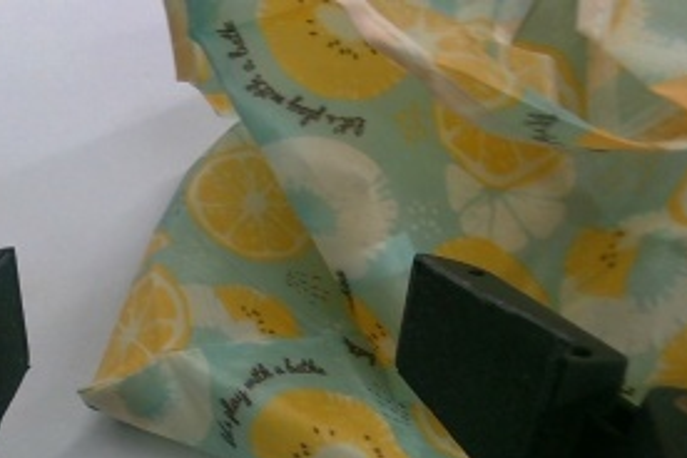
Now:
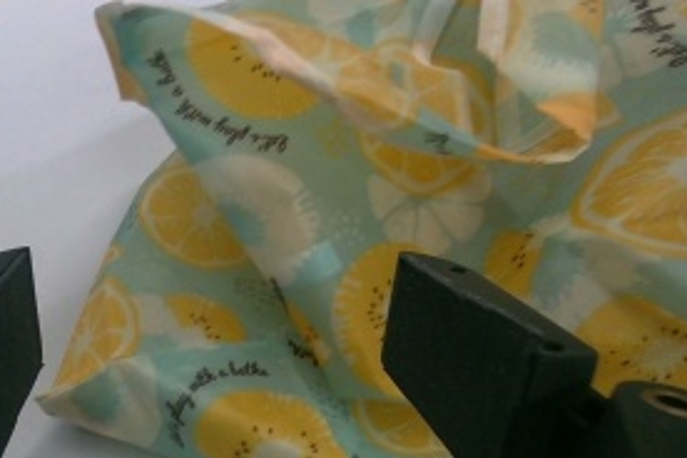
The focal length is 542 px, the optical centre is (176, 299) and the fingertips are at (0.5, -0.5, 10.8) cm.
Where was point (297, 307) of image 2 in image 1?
[364, 302]
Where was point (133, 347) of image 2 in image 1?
[184, 339]
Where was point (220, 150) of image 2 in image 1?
[293, 131]
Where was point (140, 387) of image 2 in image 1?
[192, 382]
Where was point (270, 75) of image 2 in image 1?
[347, 53]
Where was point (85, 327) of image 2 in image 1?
[131, 317]
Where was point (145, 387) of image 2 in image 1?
[198, 382]
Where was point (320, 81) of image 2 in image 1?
[416, 53]
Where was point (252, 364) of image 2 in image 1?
[308, 362]
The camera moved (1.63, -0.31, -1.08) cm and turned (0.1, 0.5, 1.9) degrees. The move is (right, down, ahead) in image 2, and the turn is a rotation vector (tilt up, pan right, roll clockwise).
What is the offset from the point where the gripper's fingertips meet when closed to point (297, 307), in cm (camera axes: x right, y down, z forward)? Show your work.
Same point in image 1: (364, 302)
Lens distortion: small
With the camera's turn undone = (364, 302) rotated by (-0.1, -0.5, -1.9) degrees = (359, 297)
Shift in x = 359 - 297 = 62 px
Pixels from centre = 359 - 176 = 183 px
Depth = (focal length * move right - pixels from centre * move ahead) / shift = (542 * 1.63 - 183 * (-1.08)) / 62 = (883.46 - (-197.64)) / 62 = 1081.1 / 62 = 17.4 cm
Right of the camera = (x - centre x) * depth / focal length = (297 - 176) * 17.4 / 542 = 3.9 cm
Down from the camera = (y - centre y) * depth / focal length = (307 - 299) * 17.4 / 542 = 0.3 cm
From the fingertips = (right, down, depth) - fingertips = (3.9, 0.3, 17.4) - (0.5, -0.5, 10.8) = (3.4, 0.8, 6.6) cm
Would closing now pinch that exact spot? no
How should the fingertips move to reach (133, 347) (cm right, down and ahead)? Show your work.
Same point in image 1: (184, 339)
Lens distortion: small
With the camera's turn undone = (184, 339) rotated by (-0.1, -0.5, -1.9) degrees = (181, 340)
Shift in x = 181 - 133 = 48 px
Pixels from centre = 181 - 176 = 5 px
Depth = (focal length * move right - pixels from centre * move ahead) / shift = (542 * 1.63 - 5 * (-1.08)) / 48 = (883.46 - (-5.4)) / 48 = 888.86 / 48 = 18.5 cm
Right of the camera = (x - centre x) * depth / focal length = (133 - 176) * 18.5 / 542 = -1.5 cm
Down from the camera = (y - centre y) * depth / focal length = (347 - 299) * 18.5 / 542 = 1.6 cm
From the fingertips = (right, down, depth) - fingertips = (-1.5, 1.6, 18.5) - (0.5, -0.5, 10.8) = (-2.0, 2.1, 7.7) cm
Would closing now pinch that exact spot? no
